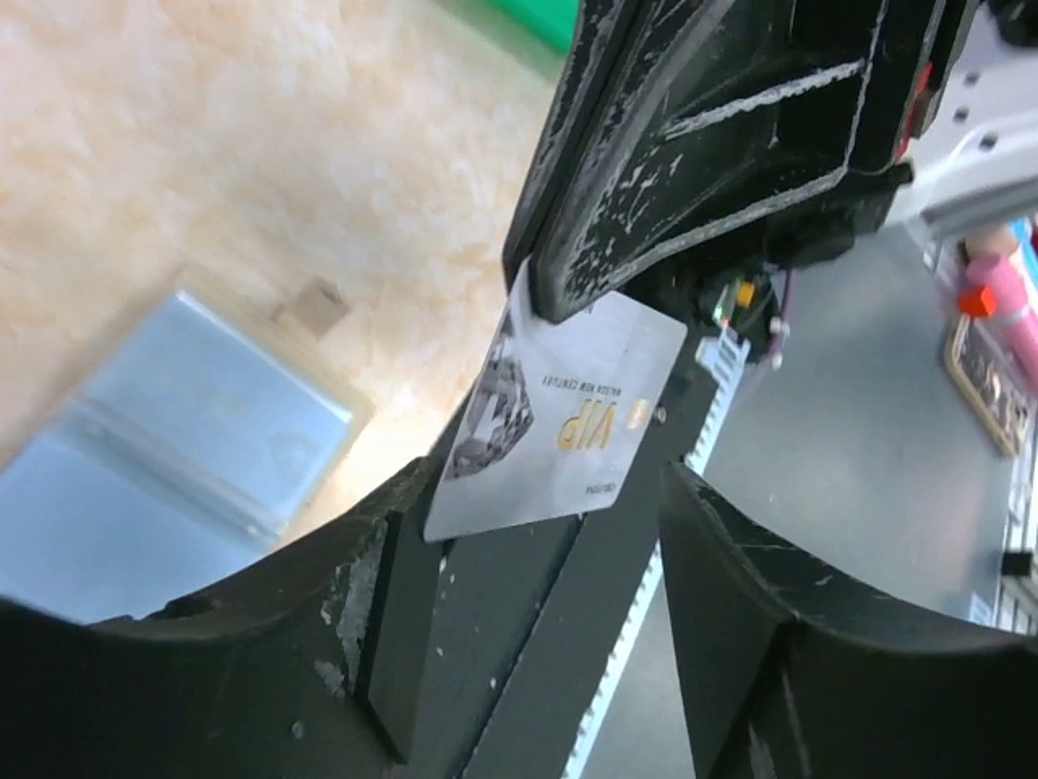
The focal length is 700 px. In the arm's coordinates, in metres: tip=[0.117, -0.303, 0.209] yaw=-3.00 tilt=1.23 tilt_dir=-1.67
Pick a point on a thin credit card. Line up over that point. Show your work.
Thin credit card: at (561, 406)
Spot straight below the gripper: (542, 481)
Offset right in the image ≈ -0.001 m
Offset up in the image ≈ 0.014 m
Image right, in the arm's axes = (cos(yaw), sin(yaw)) = (cos(-3.00), sin(-3.00)) = (-0.990, -0.141)
Image up, in the arm's axes = (-sin(yaw), cos(yaw)) = (0.141, -0.990)
Move = offset right · image right + offset up · image up = -0.001 · (-0.990, -0.141) + 0.014 · (0.141, -0.990) = (0.003, -0.014) m
New position = tip + move = (0.117, -0.303) + (0.003, -0.014) = (0.120, -0.317) m
Distance to move = √(0.003² + (-0.014)²) = 0.014 m
Lined up already (within 0.02 m)? 0.014 < 0.02, so yes
